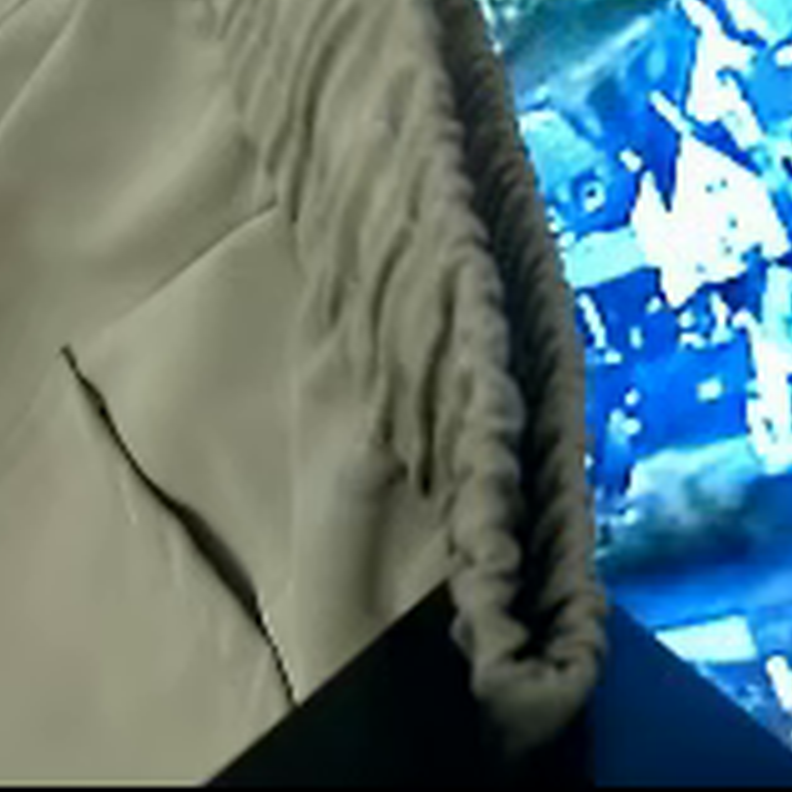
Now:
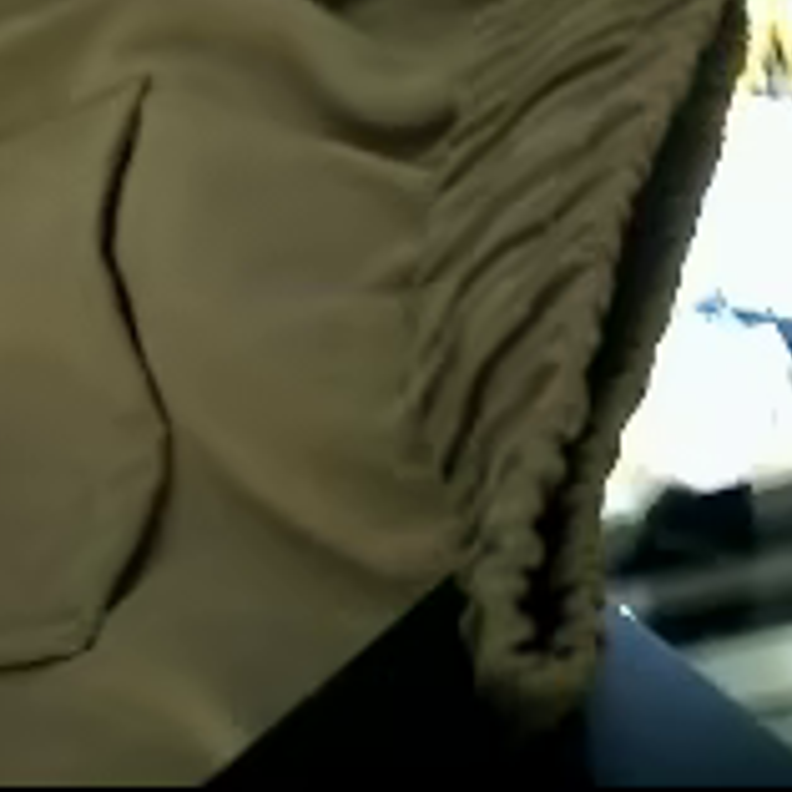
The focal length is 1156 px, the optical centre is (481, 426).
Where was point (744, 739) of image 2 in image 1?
on the gripper
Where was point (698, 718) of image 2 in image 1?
on the gripper
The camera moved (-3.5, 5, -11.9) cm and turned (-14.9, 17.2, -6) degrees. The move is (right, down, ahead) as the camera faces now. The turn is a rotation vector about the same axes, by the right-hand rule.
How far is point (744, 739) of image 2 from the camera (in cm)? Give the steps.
In image 1: it moves with the camera, so can't triangulate
Depth ≈ 11.4 cm
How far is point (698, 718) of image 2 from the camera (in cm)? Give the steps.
In image 1: it moves with the camera, so can't triangulate
Depth ≈ 11.8 cm
